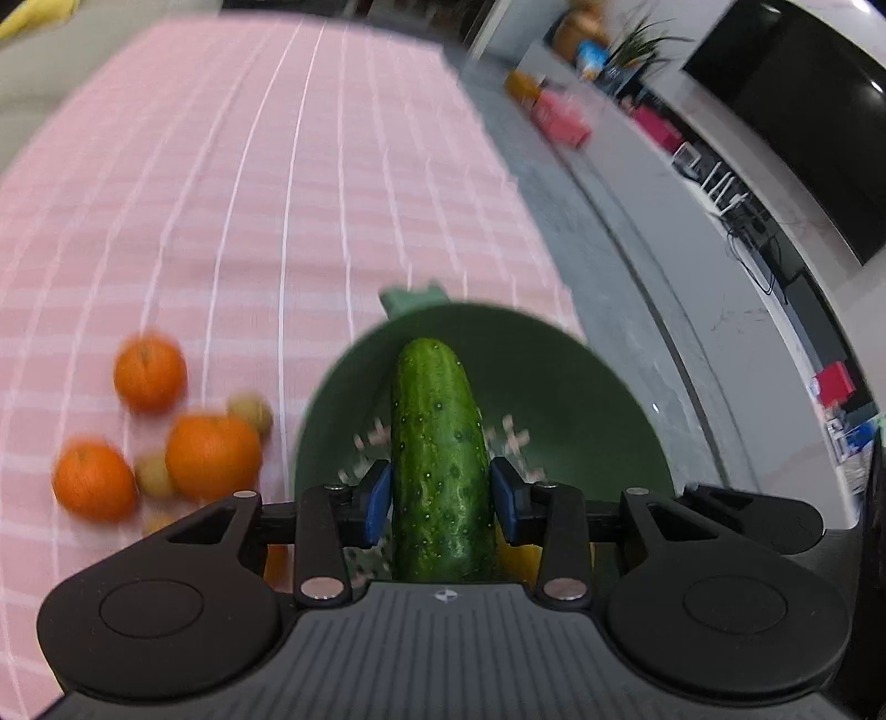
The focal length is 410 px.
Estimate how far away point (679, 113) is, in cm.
141.9
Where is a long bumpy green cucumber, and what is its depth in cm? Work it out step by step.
Position in the image: (441, 460)
Edges: (391, 460), (490, 460)
Size in pixels = 490 - 391 = 99 px
Physical size ≈ 3.5 cm
Depth = focal length * physical size / size in pixels = 410 * 3.5 / 99 = 14.5 cm
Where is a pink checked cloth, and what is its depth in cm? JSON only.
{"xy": [250, 211], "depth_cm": 27.9}
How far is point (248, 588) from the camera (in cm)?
5.5
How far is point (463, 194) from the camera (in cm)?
39.8
